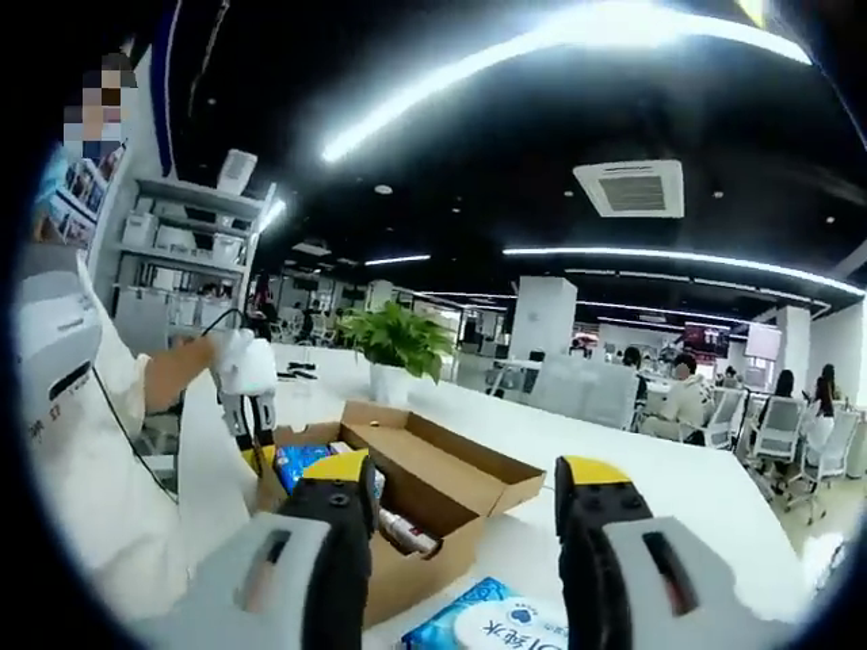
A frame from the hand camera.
**Question:** Moving the soft blue plastic-wrapped pack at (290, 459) away from the photo's centre by pushing: which side is the pusher on, right or left?
**Answer:** Right.

**Question:** If a sensor reports each object's distance from the lens in meters, which reading would be higher, the green plant or the soft blue plastic-wrapped pack?
**Answer:** The green plant.

**Question:** If you slide a sheet of paper down over the printed photo from its top edge, which of the green plant or the soft blue plastic-wrapped pack gets hidden first?
**Answer:** The green plant.

